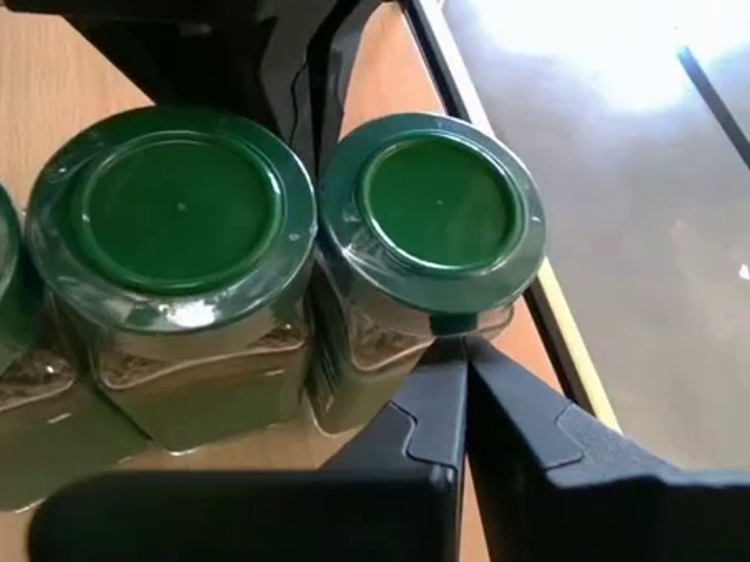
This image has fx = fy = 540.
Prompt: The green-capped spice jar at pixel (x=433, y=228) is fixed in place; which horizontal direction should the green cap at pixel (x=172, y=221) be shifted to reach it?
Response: Right.

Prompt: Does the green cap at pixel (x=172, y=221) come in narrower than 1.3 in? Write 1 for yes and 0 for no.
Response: 0

